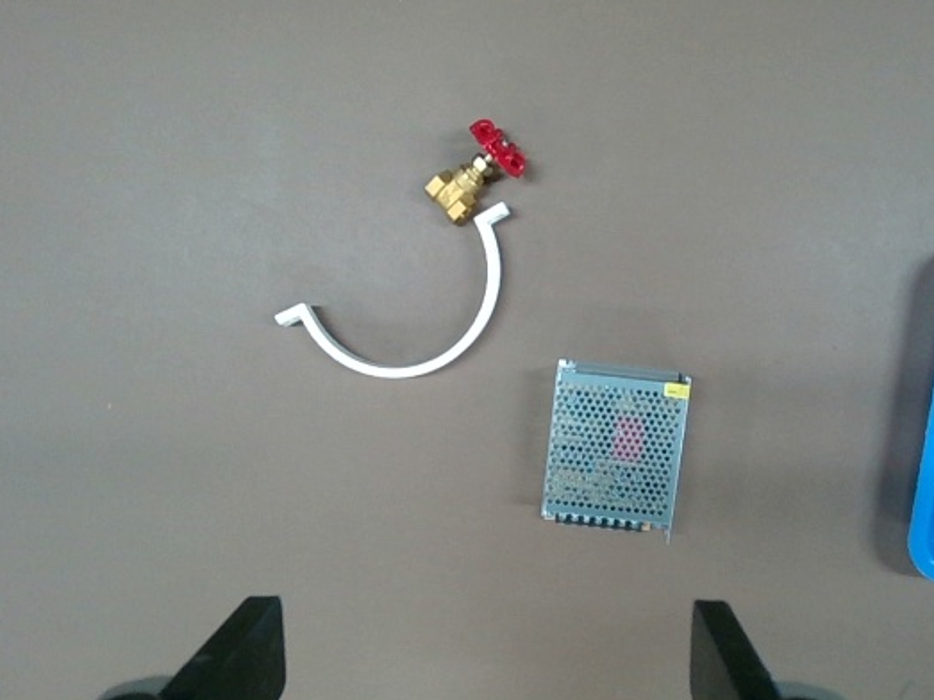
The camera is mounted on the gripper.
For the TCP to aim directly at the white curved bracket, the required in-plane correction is 167 mm to the left and 77 mm up.
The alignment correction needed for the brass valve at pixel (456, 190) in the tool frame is 46 mm to the left and 169 mm up.
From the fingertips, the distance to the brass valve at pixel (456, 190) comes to 410 mm.
